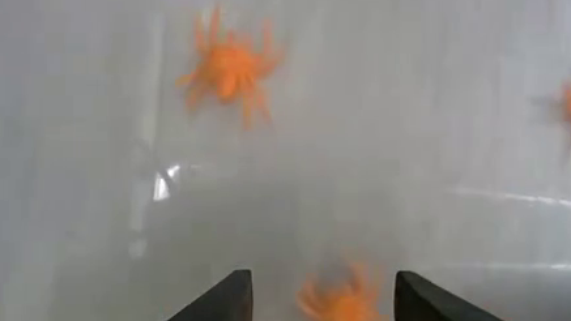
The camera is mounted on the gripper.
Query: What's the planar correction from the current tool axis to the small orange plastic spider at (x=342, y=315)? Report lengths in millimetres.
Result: right 5 / down 16
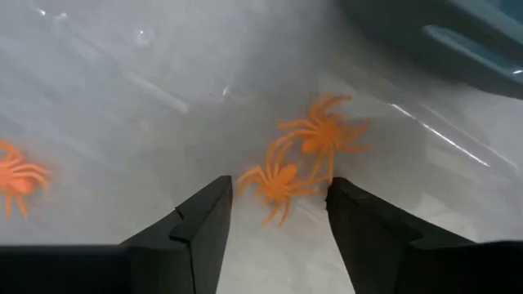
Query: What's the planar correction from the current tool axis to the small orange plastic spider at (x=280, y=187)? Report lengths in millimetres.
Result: left 2 / up 2
